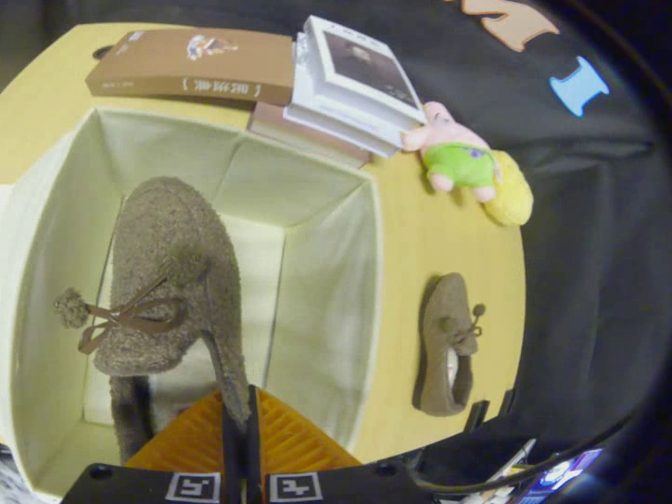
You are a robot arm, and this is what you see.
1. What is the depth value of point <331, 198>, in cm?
I'd estimate 24.6 cm.
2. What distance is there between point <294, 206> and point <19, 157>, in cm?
34.2 cm or so.
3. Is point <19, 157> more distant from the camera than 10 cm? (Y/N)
Y.
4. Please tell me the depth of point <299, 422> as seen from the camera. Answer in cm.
The camera is 10.2 cm from point <299, 422>.
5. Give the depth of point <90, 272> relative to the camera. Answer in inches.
7.5 in, roughly.
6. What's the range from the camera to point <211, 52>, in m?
Close to 0.300 m.
